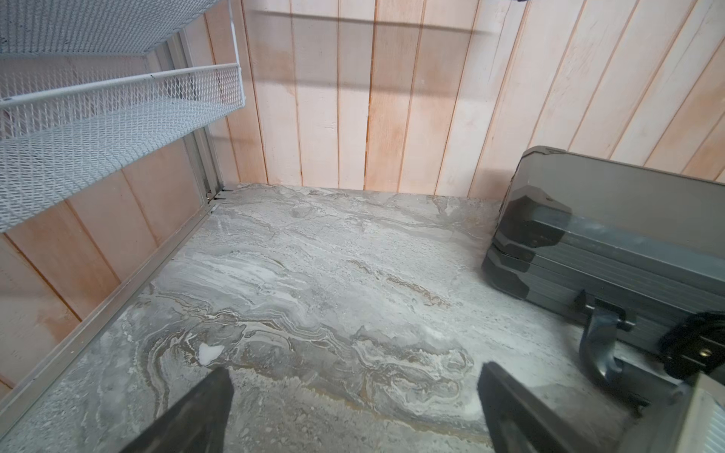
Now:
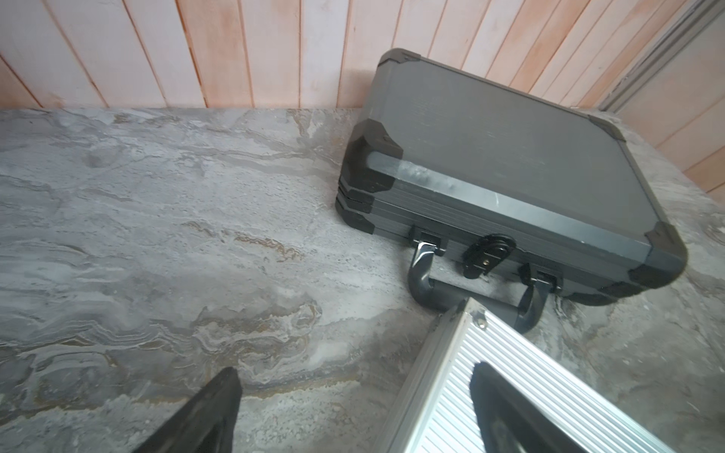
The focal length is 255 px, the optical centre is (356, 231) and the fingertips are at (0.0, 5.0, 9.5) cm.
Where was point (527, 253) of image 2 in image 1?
out of view
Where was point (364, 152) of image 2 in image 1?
[528, 207]
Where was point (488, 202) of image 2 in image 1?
[698, 265]
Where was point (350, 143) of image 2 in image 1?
[509, 203]
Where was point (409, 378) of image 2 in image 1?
out of view
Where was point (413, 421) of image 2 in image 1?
out of view
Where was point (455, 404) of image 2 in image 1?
out of view
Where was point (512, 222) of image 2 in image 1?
out of view
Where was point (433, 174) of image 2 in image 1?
[614, 231]
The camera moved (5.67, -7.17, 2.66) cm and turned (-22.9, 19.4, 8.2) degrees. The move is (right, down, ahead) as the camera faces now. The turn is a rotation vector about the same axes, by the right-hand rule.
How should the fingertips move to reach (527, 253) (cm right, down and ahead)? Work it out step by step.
Same point in image 1: out of view, so can't triangulate
Depth by eye ≈ 24.0 cm
Right of the camera ≈ 16.2 cm
Down from the camera ≈ 1.9 cm
From the fingertips = (right, down, depth) - fingertips = (16.2, 1.9, 24.0) - (0.0, 5.0, 9.5) = (16.2, -3.1, 14.5) cm
Is that point where the fingertips would close? no
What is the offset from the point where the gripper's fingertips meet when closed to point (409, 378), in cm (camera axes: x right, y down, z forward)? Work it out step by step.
Same point in image 1: out of view, so can't triangulate
Depth by eye ≈ 20.7 cm
Right of the camera ≈ 4.3 cm
Down from the camera ≈ 11.2 cm
From the fingertips = (right, down, depth) - fingertips = (4.3, 11.2, 20.7) - (0.0, 5.0, 9.5) = (4.3, 6.2, 11.2) cm
Is that point where the fingertips would close? no
